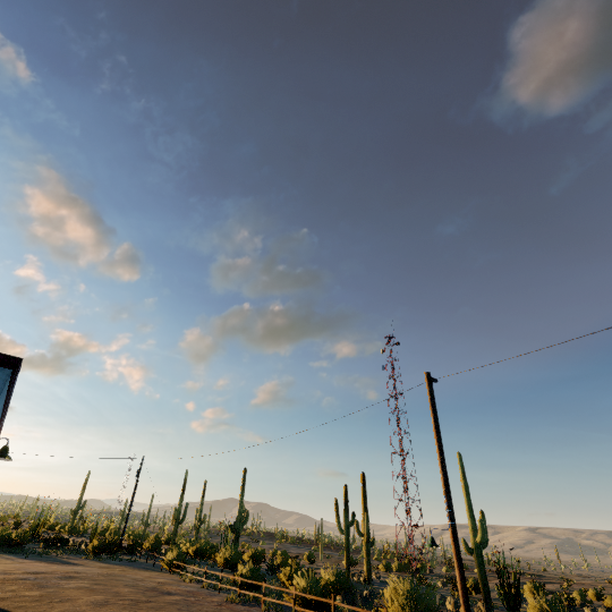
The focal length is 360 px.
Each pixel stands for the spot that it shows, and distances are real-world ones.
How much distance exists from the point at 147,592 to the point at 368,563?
2836 centimetres

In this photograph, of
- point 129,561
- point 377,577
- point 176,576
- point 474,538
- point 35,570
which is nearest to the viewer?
point 35,570

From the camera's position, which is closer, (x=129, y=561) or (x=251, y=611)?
(x=251, y=611)

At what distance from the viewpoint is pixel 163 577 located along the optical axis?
82.0 ft

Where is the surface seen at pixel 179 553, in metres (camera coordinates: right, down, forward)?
(-10.53, 20.25, 30.38)

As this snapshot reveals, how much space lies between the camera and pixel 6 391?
8.51m

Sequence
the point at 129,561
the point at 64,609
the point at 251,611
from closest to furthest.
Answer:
the point at 64,609 < the point at 251,611 < the point at 129,561

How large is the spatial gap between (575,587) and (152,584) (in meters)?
105

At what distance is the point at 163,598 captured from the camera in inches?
615

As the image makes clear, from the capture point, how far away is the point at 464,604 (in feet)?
31.9

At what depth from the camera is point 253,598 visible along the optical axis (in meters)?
19.3

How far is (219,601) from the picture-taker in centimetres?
1736

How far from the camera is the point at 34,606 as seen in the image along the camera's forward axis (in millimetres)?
11697

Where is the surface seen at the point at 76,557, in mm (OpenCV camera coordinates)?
(-20470, 22126, 32271)

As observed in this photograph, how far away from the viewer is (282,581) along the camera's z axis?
26.1 m

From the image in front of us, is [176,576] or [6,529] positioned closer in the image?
[176,576]

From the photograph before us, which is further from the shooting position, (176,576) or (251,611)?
(176,576)

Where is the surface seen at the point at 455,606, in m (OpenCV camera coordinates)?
(9.76, 19.88, 25.67)

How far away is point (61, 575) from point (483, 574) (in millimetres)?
28021

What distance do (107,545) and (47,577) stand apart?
20455 millimetres

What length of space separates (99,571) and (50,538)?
19759 mm

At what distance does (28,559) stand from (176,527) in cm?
1989

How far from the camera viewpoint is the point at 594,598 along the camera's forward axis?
2239 inches
